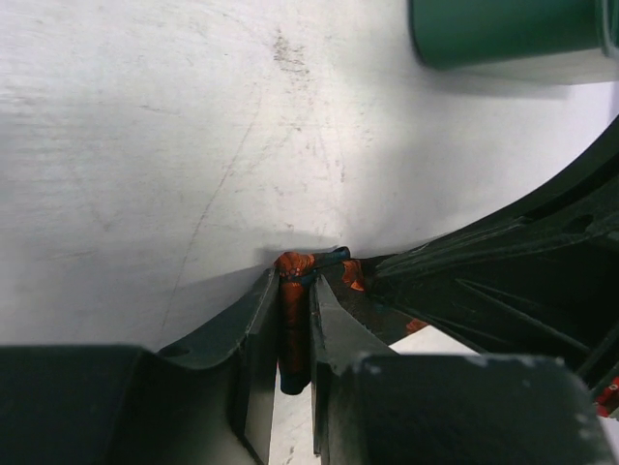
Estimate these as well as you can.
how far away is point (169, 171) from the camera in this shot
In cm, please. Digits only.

12.2

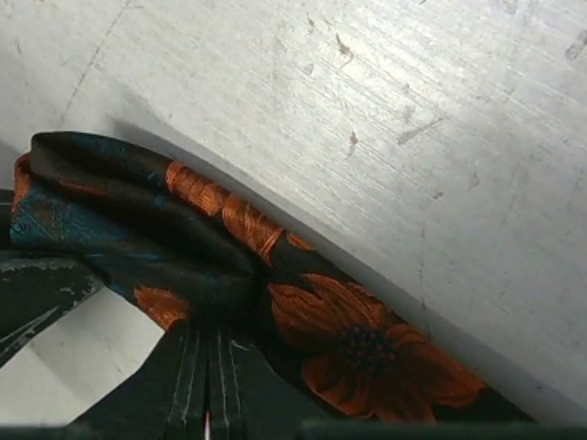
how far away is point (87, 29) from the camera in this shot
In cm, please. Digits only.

14.7

